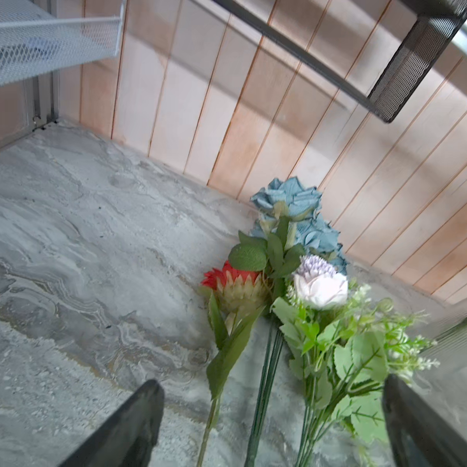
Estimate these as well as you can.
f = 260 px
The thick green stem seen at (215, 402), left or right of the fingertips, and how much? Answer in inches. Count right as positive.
-2.0
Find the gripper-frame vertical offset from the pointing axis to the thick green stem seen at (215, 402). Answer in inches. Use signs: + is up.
-6.0
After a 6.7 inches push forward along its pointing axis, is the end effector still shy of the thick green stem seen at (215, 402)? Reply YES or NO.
NO
